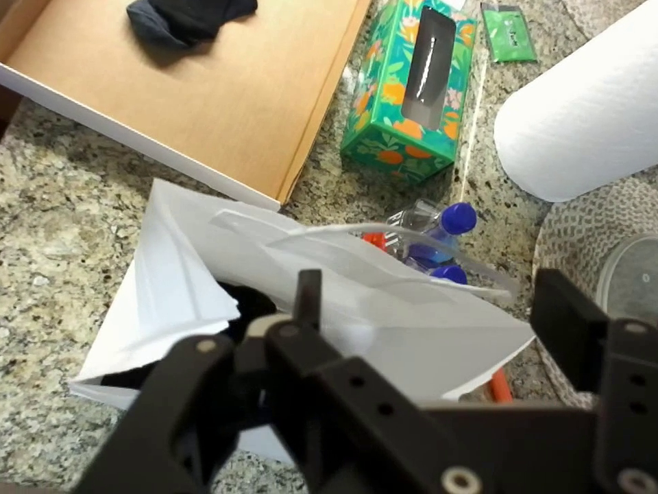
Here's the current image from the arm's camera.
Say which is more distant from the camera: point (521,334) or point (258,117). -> Point (258,117).
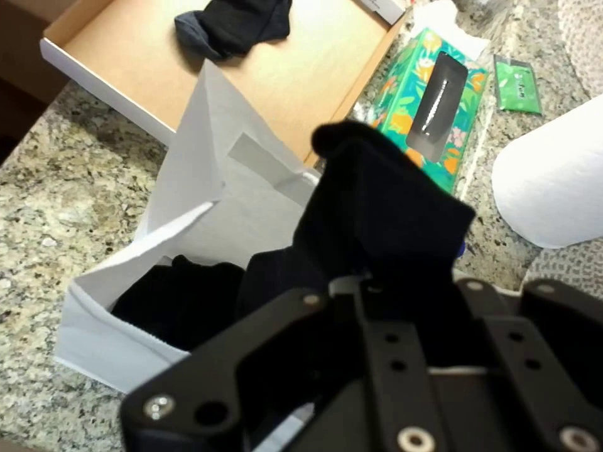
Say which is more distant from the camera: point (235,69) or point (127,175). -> Point (235,69).
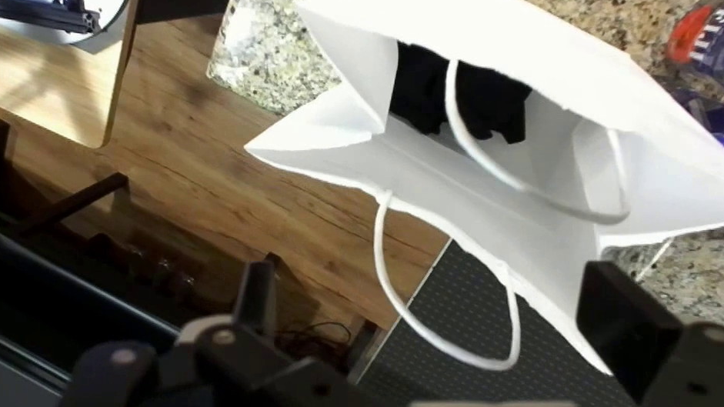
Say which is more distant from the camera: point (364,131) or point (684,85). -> Point (684,85).
